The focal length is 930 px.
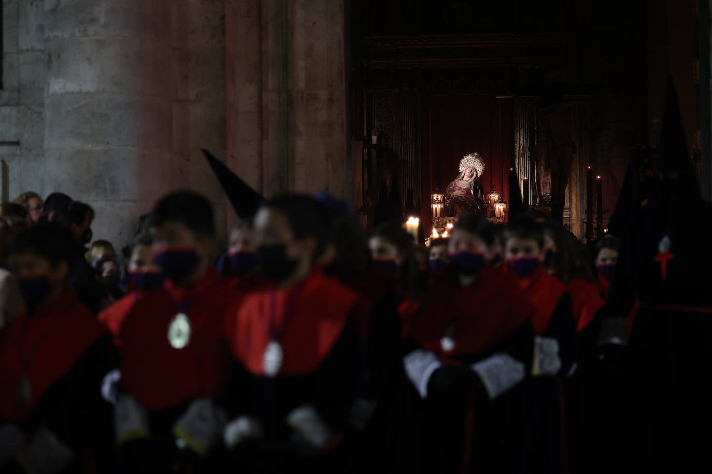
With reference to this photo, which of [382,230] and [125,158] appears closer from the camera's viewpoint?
[382,230]

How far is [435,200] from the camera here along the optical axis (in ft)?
71.4

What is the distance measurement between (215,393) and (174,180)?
195 inches

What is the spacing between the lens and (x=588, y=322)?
5.11 meters

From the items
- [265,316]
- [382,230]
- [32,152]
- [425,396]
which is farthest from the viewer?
[32,152]

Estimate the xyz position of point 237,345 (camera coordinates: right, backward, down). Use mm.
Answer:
(-363, -2855, 333)

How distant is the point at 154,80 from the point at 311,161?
2413 mm

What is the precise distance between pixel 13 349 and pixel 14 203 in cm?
221

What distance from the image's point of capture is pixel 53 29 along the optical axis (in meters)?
7.20

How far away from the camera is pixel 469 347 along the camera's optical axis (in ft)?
12.0

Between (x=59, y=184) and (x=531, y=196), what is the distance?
15.4m

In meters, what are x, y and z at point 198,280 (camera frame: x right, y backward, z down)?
(-0.53, -3.11, 0.15)

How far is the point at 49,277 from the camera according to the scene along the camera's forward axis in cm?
322

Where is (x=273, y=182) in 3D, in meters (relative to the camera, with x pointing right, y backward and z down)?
(-0.82, -9.28, -0.54)

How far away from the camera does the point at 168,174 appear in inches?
294

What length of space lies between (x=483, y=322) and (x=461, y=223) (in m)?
0.42

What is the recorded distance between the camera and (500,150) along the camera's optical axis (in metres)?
22.4

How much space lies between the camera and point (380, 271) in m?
3.87

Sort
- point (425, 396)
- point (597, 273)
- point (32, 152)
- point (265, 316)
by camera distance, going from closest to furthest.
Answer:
point (265, 316)
point (425, 396)
point (597, 273)
point (32, 152)

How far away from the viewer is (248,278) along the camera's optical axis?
12.8ft

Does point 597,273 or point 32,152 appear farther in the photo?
point 32,152

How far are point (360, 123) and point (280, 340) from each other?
15.3 meters
